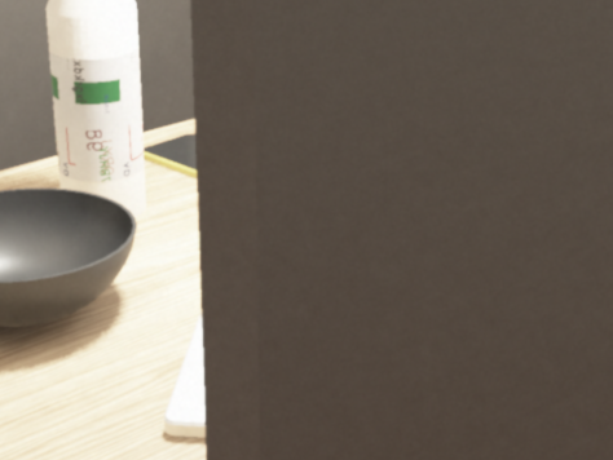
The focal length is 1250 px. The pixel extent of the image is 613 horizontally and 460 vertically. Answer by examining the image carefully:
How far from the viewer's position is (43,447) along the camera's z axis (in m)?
0.77

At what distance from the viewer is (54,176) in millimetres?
1202

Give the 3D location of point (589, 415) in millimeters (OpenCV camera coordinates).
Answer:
(84, 55, 375)

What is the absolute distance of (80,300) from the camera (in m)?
0.89

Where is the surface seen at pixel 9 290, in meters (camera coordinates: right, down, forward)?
(-0.205, 0.041, 0.854)

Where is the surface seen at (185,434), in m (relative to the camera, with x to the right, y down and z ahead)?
(-0.076, 0.129, 0.782)

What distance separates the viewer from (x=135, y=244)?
3.460 feet

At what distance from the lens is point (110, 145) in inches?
42.09

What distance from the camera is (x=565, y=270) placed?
34.2 cm

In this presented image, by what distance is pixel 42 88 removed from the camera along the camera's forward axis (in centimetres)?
142.8

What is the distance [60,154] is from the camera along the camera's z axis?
108.8cm

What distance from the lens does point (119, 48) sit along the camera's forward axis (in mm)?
1042
